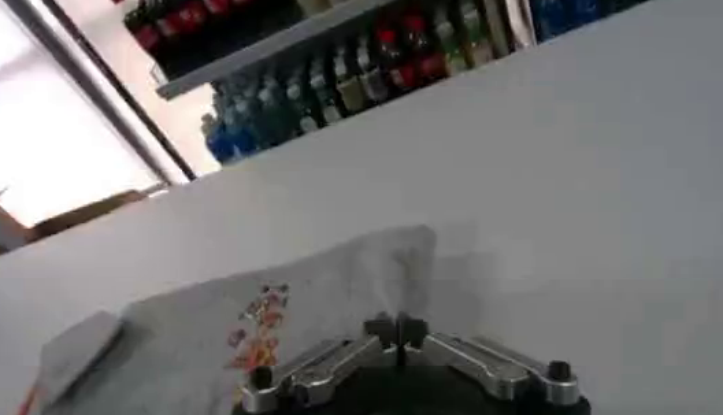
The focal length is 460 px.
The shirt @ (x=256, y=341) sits 29.2 centimetres from the camera.
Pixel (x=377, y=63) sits 121.6 centimetres from the camera.
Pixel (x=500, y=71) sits 41.8 centimetres from the camera.
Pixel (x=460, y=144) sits 36.0 centimetres from the camera.
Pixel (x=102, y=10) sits 179.2 centimetres from the camera.
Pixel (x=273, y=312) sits 30.6 centimetres from the camera.
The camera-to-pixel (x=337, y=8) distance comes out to 111.2 centimetres.
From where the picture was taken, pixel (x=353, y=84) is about 123.0 centimetres away.
